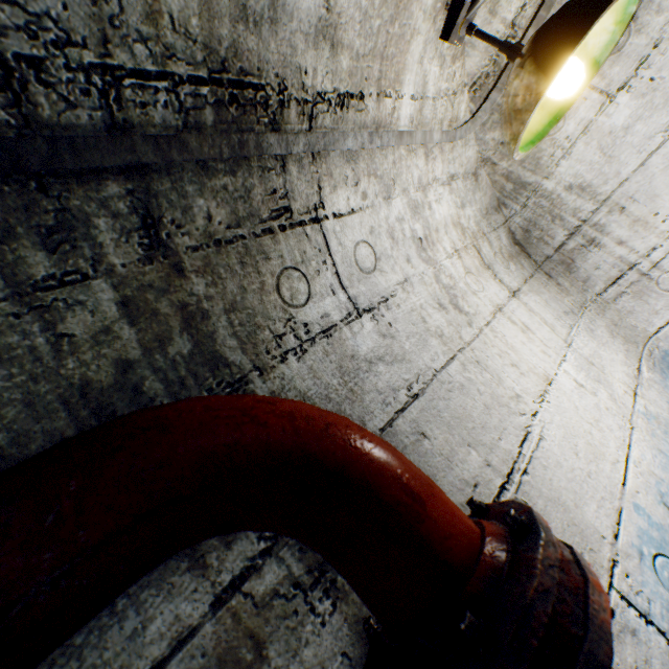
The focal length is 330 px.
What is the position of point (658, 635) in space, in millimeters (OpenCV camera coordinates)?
(798, 741, 825)

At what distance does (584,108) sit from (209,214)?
6.14ft

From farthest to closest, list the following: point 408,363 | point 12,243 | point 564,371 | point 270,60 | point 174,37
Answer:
point 564,371 > point 408,363 > point 270,60 > point 174,37 > point 12,243

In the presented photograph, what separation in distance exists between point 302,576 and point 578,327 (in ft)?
5.73

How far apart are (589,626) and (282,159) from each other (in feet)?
3.46

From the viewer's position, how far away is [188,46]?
25.6 inches

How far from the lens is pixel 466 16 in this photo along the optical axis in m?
1.14

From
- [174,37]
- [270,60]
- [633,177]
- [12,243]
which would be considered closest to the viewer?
[12,243]

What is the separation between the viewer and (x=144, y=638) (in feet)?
1.72

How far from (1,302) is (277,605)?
0.70 m

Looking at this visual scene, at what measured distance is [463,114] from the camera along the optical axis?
1.55m

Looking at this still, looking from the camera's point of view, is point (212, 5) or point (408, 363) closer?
point (212, 5)

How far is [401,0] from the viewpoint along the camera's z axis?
972 millimetres

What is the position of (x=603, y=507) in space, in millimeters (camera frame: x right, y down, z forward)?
(821, 528, 1021)

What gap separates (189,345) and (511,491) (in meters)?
0.95

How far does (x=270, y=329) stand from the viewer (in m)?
0.87

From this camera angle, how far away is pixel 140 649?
1.69ft

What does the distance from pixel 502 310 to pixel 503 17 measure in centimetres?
116

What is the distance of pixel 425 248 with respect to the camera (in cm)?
142

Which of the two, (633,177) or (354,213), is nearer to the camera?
(354,213)

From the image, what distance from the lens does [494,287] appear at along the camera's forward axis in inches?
63.1

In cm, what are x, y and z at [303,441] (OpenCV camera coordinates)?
(-5, 17, 52)

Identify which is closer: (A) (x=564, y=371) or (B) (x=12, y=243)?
(B) (x=12, y=243)
